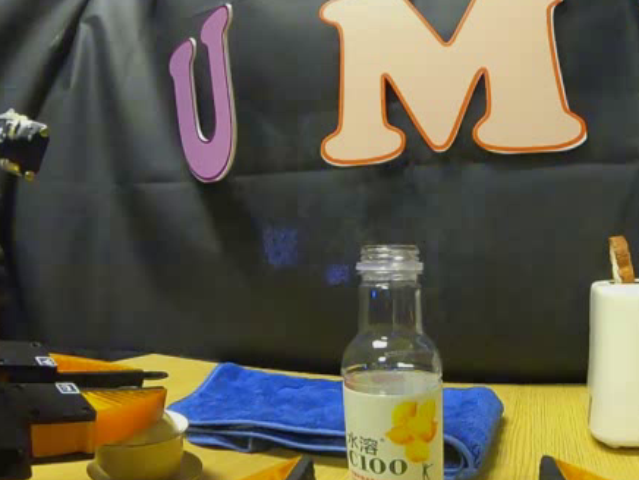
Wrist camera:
As far as I can tell, pixel (315, 225) is 716 mm from the camera.
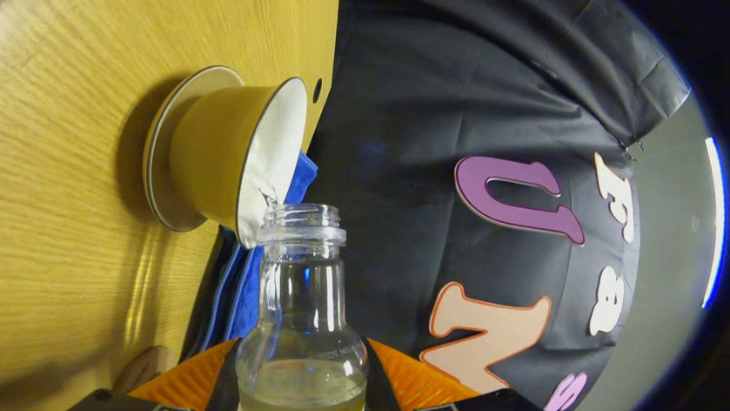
As far as I can tell, pixel (293, 406) is 77 mm from the camera.
